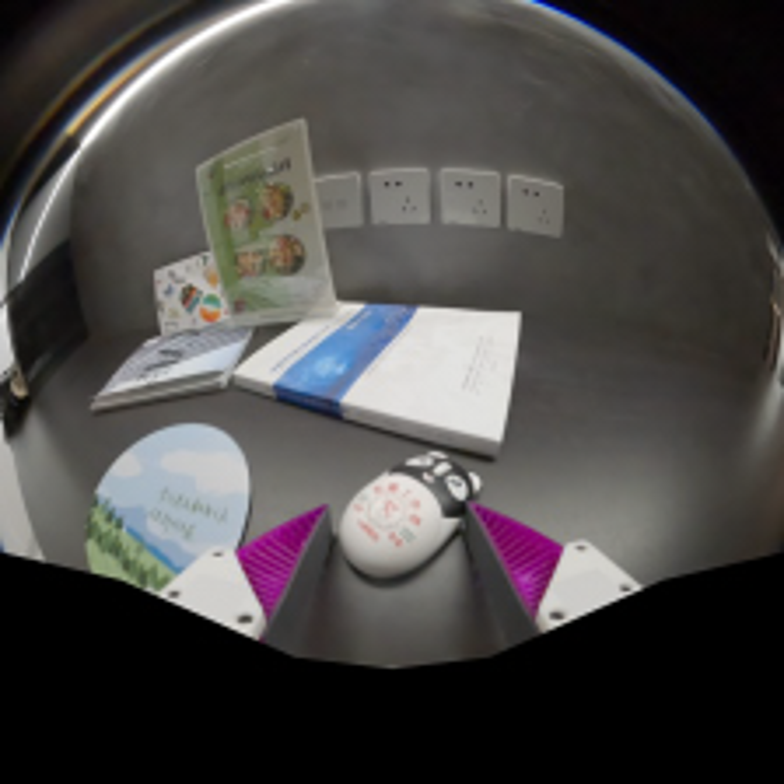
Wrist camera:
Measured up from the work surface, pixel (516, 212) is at 17.5cm.
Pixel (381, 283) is 5.2cm above the work surface.
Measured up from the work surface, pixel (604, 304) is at 4.5cm.
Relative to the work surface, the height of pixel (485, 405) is 2.3cm.
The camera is 19.2cm above the work surface.
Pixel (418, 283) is 5.2cm above the work surface.
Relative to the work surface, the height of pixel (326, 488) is 0.0cm.
